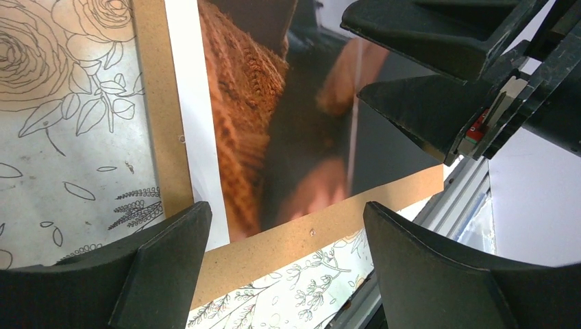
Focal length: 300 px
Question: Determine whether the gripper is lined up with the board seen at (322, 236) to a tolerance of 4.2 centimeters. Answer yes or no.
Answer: No

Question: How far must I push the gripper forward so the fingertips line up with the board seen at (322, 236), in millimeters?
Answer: About 18 millimeters, forward only.

